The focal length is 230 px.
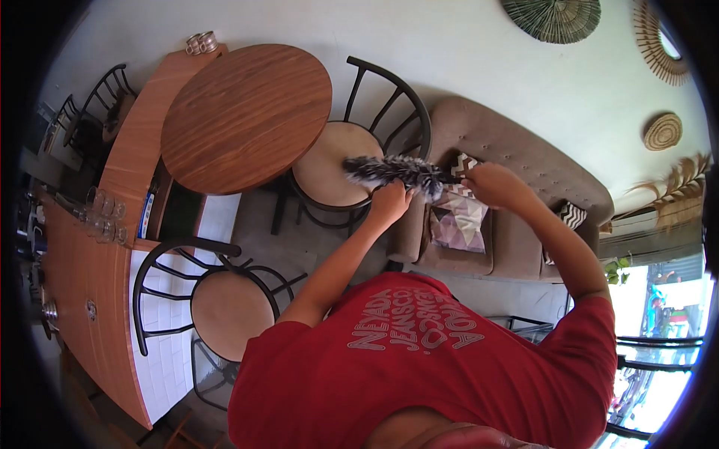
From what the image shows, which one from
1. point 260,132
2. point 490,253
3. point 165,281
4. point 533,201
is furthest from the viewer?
point 490,253

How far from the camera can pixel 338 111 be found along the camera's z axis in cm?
85.0

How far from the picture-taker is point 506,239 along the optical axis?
1.257 m

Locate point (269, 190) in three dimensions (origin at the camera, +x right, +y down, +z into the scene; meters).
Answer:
(-0.649, -0.216, 1.422)

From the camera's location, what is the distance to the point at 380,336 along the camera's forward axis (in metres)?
0.259

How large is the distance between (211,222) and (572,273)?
4.577ft

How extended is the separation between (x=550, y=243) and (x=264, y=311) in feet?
2.705

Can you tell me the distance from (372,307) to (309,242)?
1151mm

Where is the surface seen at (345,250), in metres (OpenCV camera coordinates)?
(-0.047, 0.057, 0.473)

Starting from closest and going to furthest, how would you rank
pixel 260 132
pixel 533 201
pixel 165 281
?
pixel 533 201 → pixel 260 132 → pixel 165 281

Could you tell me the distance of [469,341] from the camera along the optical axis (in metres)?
0.227

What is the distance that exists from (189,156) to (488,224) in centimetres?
147.4

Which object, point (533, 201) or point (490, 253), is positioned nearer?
point (533, 201)

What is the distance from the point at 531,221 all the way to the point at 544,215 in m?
0.026

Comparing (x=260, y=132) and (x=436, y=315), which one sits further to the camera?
(x=260, y=132)

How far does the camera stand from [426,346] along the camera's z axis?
0.768 feet

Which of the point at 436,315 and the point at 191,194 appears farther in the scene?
the point at 191,194

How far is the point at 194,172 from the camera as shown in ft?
1.625

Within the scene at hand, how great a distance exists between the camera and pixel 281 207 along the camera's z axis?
4.722 ft

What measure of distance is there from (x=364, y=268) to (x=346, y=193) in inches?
35.87

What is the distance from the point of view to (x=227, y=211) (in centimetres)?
119.8

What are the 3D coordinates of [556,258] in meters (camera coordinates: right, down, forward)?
(0.323, 0.062, 0.293)

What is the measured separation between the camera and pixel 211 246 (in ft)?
1.661
